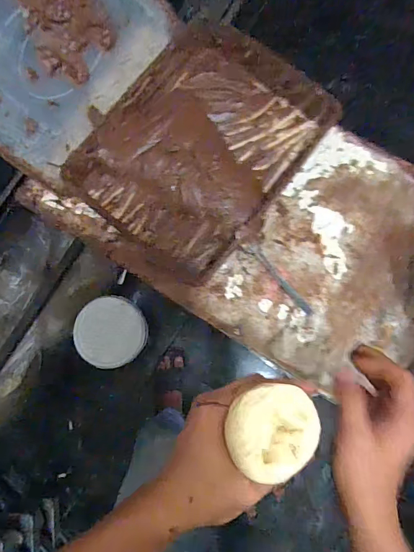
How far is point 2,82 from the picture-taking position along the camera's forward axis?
56.5cm

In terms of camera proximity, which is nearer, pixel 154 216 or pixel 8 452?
pixel 154 216

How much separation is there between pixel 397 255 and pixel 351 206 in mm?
106

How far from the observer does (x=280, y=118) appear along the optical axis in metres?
0.669

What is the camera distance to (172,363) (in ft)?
4.475

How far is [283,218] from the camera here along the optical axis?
2.135ft

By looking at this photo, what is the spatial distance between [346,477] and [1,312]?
1.161 m

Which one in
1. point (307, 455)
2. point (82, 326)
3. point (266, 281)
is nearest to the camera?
point (307, 455)

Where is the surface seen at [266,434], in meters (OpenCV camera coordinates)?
(0.046, 0.122, 0.304)

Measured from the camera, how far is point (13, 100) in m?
0.581

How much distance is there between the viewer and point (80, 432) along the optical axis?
1406mm

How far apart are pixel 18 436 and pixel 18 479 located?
143 millimetres

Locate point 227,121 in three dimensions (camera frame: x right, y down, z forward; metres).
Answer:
(0.035, -0.262, 0.674)

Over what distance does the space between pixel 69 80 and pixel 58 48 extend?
44 mm

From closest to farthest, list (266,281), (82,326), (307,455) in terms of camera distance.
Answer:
(307,455)
(266,281)
(82,326)

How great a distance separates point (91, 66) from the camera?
0.624 m

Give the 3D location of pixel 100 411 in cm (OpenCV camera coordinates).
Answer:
(-38.0, 48.5, 141.6)

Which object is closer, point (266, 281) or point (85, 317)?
point (266, 281)

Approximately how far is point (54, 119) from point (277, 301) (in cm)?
45.3

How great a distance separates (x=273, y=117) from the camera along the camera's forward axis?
0.670 m

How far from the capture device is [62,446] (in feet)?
4.607

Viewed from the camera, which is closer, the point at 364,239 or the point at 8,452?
the point at 364,239

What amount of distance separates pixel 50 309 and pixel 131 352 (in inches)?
12.98
